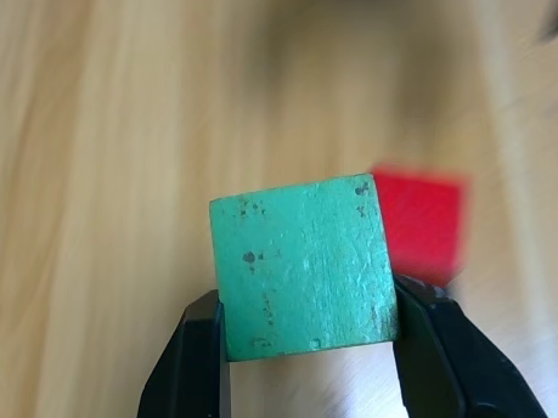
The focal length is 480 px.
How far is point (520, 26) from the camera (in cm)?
27.5
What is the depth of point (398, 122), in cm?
26.2
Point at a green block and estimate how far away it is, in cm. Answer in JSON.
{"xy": [303, 266], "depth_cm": 11.8}
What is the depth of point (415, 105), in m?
0.265
